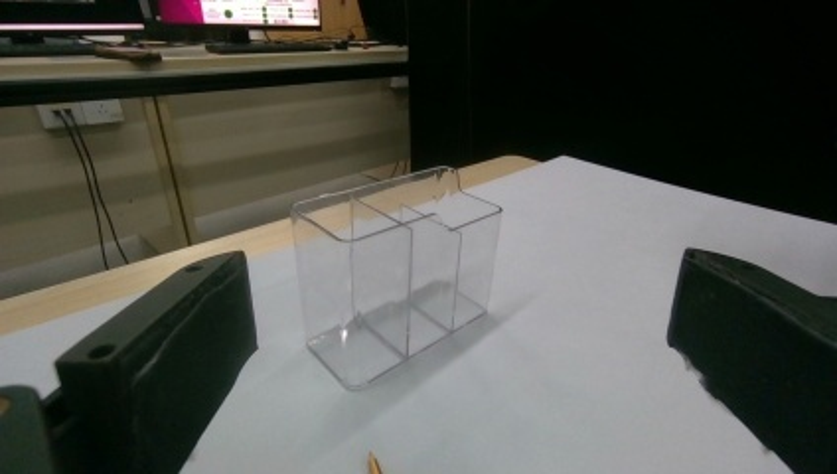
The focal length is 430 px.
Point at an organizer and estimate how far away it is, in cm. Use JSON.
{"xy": [399, 271], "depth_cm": 23.6}
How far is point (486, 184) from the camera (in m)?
0.578
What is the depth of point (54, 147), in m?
1.085
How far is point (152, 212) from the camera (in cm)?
133.5
